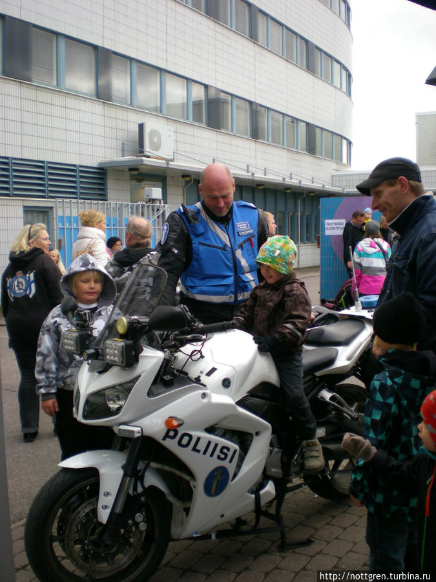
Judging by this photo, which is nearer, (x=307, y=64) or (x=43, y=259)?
(x=43, y=259)

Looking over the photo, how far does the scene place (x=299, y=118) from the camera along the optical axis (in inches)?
1113

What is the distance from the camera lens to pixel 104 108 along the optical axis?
17000 mm

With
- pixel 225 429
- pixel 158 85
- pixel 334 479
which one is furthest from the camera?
pixel 158 85

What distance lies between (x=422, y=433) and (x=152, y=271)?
4.74 feet

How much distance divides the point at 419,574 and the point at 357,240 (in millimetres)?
8908

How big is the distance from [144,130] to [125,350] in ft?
52.3

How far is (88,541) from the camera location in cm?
271

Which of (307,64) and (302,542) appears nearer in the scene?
(302,542)

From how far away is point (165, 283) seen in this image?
9.48 ft

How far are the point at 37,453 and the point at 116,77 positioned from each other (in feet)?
48.4

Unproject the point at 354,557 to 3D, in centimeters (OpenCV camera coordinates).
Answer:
(75, 145, 322)

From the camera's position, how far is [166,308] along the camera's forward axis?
260 cm

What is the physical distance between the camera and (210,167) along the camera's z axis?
3881 millimetres

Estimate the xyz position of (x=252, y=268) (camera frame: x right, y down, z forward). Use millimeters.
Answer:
(241, -154, 4086)

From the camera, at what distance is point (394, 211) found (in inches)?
115

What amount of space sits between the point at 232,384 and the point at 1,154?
13.2 m

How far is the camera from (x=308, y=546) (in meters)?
3.35

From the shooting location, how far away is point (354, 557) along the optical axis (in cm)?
322

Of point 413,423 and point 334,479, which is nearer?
point 413,423

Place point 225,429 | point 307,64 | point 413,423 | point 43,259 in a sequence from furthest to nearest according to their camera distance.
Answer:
point 307,64 > point 43,259 > point 225,429 > point 413,423

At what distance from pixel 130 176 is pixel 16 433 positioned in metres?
13.5

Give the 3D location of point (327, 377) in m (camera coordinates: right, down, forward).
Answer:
(0.70, 0.55, 3.78)
